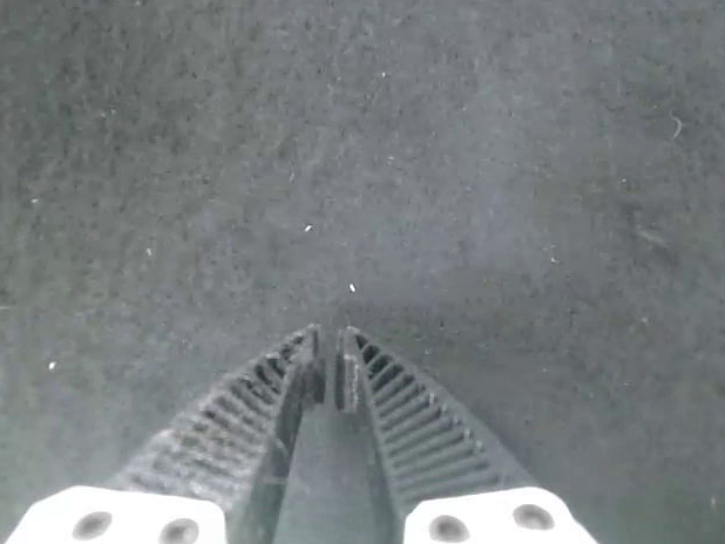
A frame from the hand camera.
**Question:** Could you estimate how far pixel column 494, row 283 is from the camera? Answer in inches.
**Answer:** 5.9

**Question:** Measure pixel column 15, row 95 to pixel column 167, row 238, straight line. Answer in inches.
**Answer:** 2.5

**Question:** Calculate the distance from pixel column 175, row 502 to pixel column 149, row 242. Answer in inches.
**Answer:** 3.2

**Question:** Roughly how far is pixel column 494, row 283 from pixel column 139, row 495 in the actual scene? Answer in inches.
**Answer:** 4.1

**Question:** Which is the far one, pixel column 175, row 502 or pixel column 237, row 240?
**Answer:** pixel column 237, row 240

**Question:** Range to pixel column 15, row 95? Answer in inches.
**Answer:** 5.9

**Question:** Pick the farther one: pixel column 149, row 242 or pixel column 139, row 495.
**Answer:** pixel column 149, row 242

